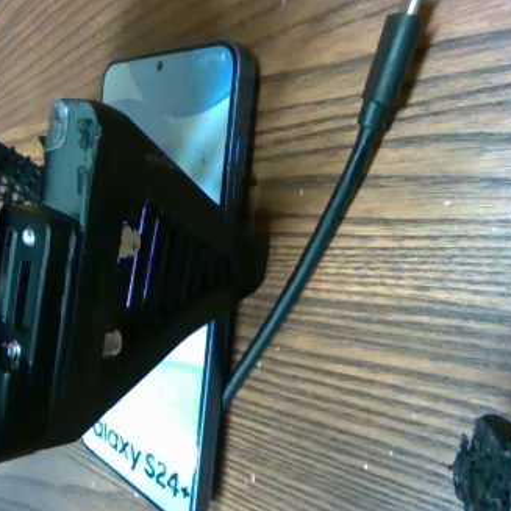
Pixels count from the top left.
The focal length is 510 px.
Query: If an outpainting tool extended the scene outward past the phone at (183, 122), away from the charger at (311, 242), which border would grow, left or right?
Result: left
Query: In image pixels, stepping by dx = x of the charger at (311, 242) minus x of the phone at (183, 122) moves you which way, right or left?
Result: right
